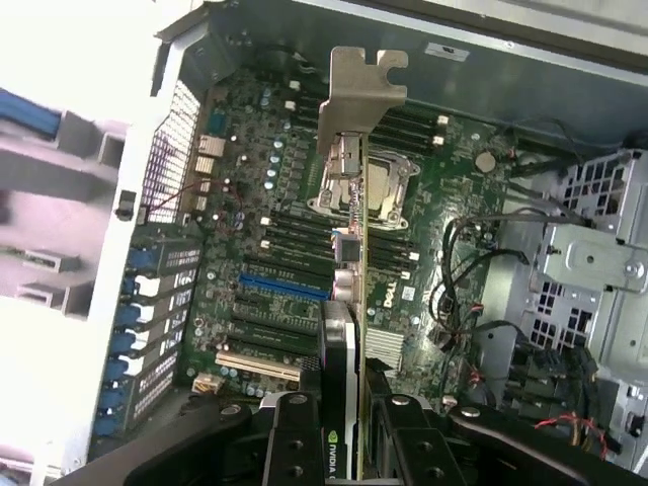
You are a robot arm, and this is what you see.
how far is it pixel x=216, y=90 to pixel x=210, y=460
Give it in centimeters. No need to be exact. Number only.

35

I'd like the distance from the camera to the drive cage @ x=596, y=252. Give it in centimeters. No need to be exact. Number only.

32

How far away does the processor socket @ x=379, y=191 sit from the point where this was shot in centimeters? No need to be exact. Number only.

39

Where along the depth axis is pixel x=572, y=339, counting from the camera in centimeters? No need to be exact. Number only.

35

How far away from the viewer does the gpu @ x=346, y=304 sit in centimeters? No need to be exact. Number only.

15

Could you estimate how far pixel x=50, y=226 is from the camera in centimeters? No need to be exact. Number only.

41

Say the depth of pixel x=216, y=90. Give it in centimeters. No need to be exact. Number only.

37

Estimate how far from the lens pixel x=55, y=303 is. Give it in centimeters. No need to be exact. Number only.

40

